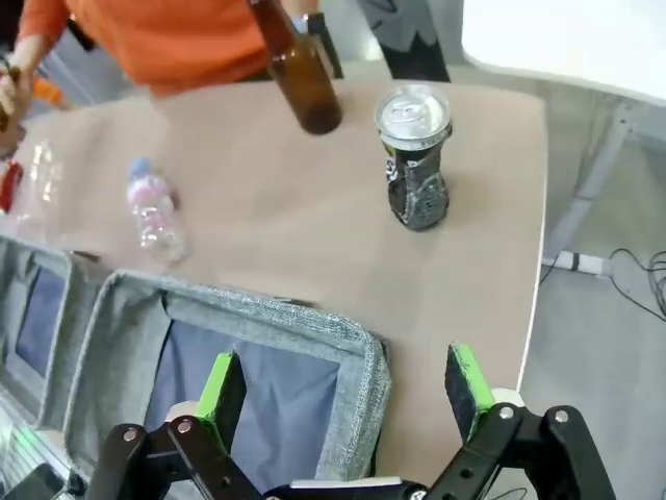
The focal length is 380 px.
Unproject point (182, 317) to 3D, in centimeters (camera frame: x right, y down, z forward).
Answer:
(-16.2, 6.4, 38.0)

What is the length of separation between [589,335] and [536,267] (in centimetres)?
102.2

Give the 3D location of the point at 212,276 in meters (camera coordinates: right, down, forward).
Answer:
(-0.134, 0.021, 0.404)

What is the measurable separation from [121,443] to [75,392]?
0.313 meters

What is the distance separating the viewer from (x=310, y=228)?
390mm

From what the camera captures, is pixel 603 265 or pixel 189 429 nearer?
pixel 189 429

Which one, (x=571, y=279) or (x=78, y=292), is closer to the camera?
(x=78, y=292)

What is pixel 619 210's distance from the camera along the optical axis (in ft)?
3.772

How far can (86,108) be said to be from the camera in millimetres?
667

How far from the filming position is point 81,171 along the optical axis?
0.577 metres

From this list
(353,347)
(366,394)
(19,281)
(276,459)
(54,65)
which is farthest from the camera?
(54,65)

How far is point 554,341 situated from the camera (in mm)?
1073

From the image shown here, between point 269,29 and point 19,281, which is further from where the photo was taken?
point 19,281

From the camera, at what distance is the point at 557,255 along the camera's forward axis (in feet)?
3.708

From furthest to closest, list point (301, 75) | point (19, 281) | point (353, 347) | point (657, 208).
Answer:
point (657, 208)
point (19, 281)
point (301, 75)
point (353, 347)

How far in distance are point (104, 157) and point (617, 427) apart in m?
1.560

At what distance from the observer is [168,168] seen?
0.495m

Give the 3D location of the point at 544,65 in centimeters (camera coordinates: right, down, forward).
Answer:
(27.6, -25.1, 39.5)

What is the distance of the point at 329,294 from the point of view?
359mm

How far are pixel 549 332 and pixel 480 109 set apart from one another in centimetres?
98.1

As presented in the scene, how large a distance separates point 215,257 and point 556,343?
1120mm

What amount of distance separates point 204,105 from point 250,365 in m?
0.398

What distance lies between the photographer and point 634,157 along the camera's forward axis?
3.913 ft
